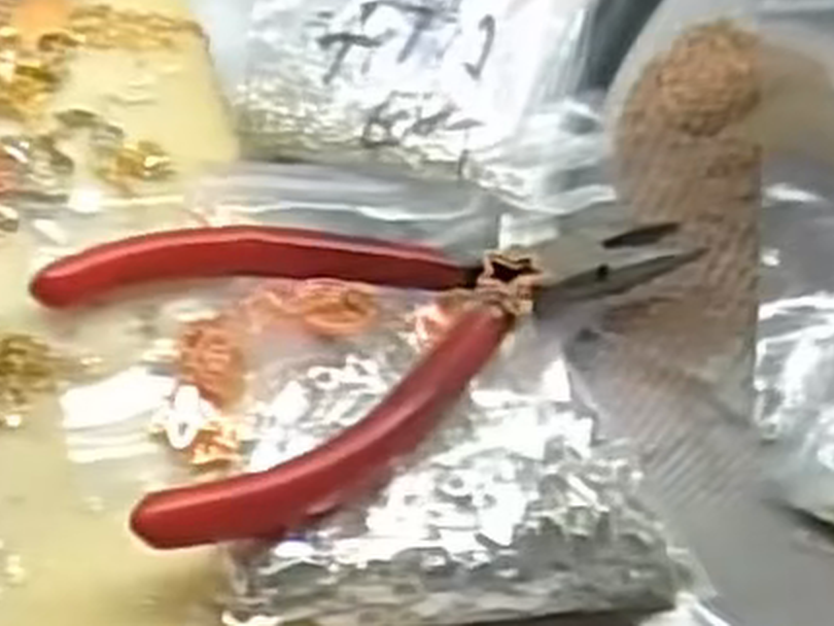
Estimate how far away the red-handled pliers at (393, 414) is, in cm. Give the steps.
Edges: (30, 292), (701, 249)
Physical size across the view ~ 12.5 cm
Size in pixels = sqrt((701 - 30)**2 + (292 - 249)**2) = 672 px
Focal length ~ 1350 px
Depth = focal length * physical size / size in pixels = 1350 * 12.5 / 672 = 25.1 cm
